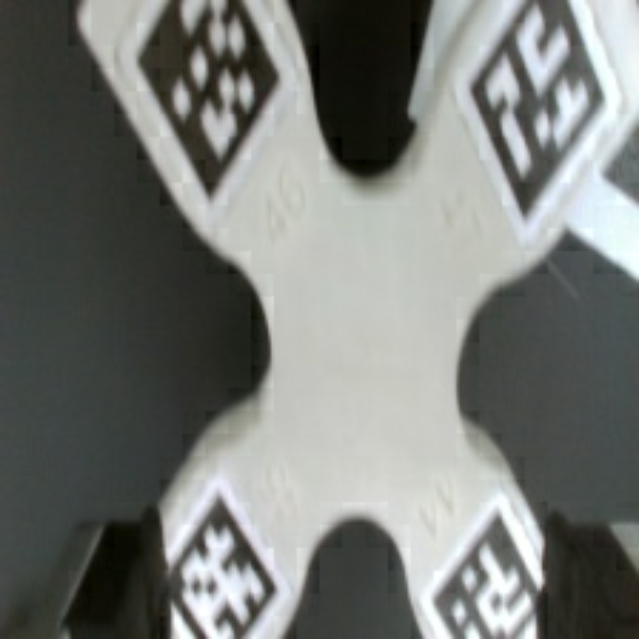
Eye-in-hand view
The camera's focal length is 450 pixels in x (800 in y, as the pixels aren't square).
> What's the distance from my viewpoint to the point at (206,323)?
13.9 cm
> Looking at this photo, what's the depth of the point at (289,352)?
9.5 cm
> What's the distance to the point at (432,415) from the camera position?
9.9 cm
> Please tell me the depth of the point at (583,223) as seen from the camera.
13.6 cm
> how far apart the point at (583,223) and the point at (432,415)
7.2 cm
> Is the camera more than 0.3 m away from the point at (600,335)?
no
